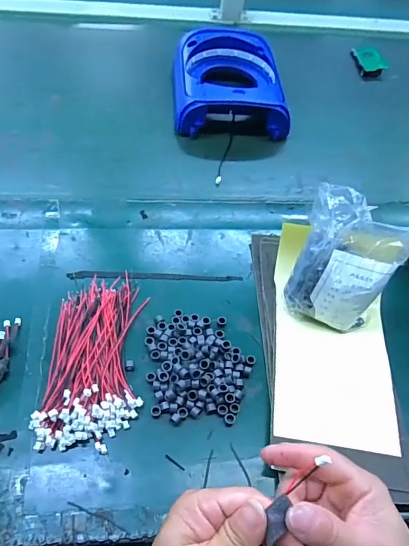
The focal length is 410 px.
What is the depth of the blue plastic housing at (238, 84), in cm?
67.1
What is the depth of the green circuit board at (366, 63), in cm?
77.4
